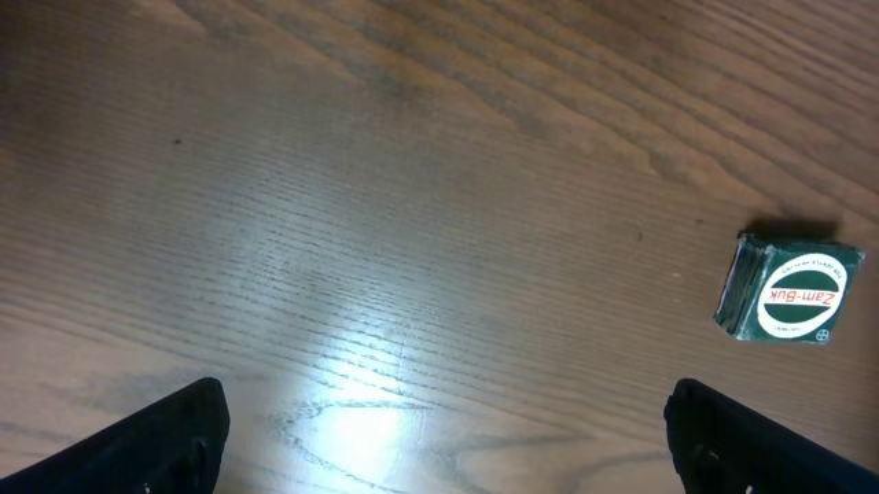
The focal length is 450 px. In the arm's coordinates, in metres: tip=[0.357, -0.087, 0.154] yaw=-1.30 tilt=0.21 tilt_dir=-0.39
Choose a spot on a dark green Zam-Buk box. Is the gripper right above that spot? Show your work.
Dark green Zam-Buk box: pixel (791, 275)
Spot straight below the gripper: (403, 224)
Offset right in the picture: about 0.223 m
Offset up in the picture: about -0.028 m
Picture right, in the arm's axes = (cos(yaw), sin(yaw)) = (cos(-1.30), sin(-1.30)) = (0.267, -0.964)
Picture up, in the arm's axes = (-sin(yaw), cos(yaw)) = (0.964, 0.267)
Move = offset right * picture right + offset up * picture up = 0.223 * (0.267, -0.964) + (-0.028) * (0.964, 0.267) = (0.033, -0.222) m
Goal = tip + move = (0.357, -0.087) + (0.033, -0.222) = (0.390, -0.309) m
Length of the move = sqrt(0.033^2 + (-0.222)^2) = 0.224 m
Lined up (within 0.02 m)? 0.224 >= 0.02, so no
